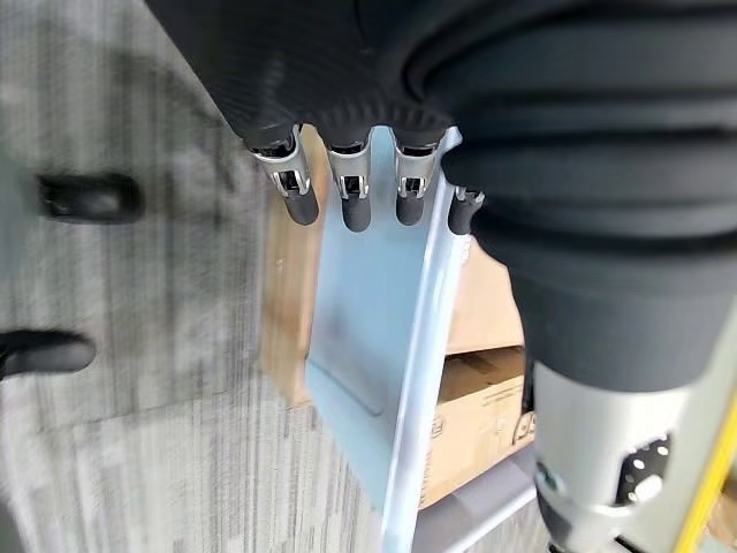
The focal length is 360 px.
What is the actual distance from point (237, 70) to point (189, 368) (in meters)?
0.628

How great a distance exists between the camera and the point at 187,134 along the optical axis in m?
0.515

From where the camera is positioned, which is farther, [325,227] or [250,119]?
[325,227]

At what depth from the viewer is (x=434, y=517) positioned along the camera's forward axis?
0.391 meters

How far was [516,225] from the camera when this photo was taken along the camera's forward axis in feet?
0.198

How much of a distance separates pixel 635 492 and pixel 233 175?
60.8 cm

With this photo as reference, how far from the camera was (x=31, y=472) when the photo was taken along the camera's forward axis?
0.527 meters

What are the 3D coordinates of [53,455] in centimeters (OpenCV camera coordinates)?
(-48.4, 23.7, 53.8)

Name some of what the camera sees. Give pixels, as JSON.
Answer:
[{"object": "box wall", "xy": [369, 324]}]

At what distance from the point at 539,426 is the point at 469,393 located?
1.030 ft

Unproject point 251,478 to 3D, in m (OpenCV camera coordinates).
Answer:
(-0.250, 0.363, 0.723)

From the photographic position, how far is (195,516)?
2.225 feet

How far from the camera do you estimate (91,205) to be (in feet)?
1.495

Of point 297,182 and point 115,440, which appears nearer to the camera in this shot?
point 297,182

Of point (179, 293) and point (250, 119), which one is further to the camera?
point (179, 293)

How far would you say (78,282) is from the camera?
49.9cm

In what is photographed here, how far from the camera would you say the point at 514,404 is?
0.435 meters

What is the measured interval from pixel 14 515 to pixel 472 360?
2.327ft
